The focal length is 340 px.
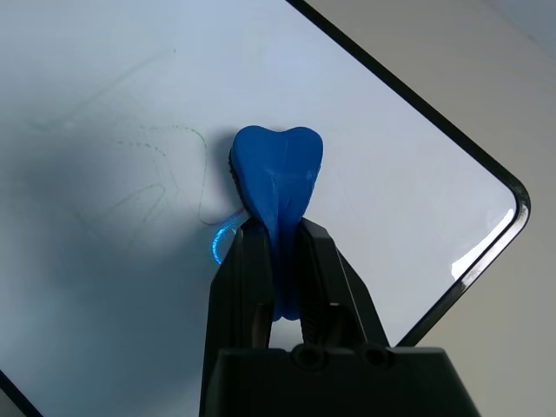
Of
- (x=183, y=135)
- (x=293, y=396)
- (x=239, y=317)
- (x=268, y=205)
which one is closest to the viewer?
(x=293, y=396)

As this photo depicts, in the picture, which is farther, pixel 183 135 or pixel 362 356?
pixel 183 135

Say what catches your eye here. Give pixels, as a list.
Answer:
- eraser (280, 169)

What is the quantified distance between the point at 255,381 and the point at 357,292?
4.1 centimetres

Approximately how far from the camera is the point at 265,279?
0.303 feet

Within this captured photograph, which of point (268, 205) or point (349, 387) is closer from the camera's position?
point (349, 387)

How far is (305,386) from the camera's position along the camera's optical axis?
0.199ft

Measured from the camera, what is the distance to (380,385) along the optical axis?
0.06 meters

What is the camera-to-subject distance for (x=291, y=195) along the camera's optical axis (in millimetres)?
132

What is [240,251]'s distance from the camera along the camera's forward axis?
10.4 cm

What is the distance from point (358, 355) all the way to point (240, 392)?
24mm

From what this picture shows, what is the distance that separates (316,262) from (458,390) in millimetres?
48

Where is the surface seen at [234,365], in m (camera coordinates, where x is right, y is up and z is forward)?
(-0.007, -0.029, 0.063)

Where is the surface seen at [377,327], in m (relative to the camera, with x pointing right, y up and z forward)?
(0.025, -0.029, 0.083)

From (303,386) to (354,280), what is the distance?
0.04 m

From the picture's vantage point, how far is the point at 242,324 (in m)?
0.08

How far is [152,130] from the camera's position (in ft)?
0.63

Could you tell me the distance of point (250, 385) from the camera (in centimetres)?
6.0
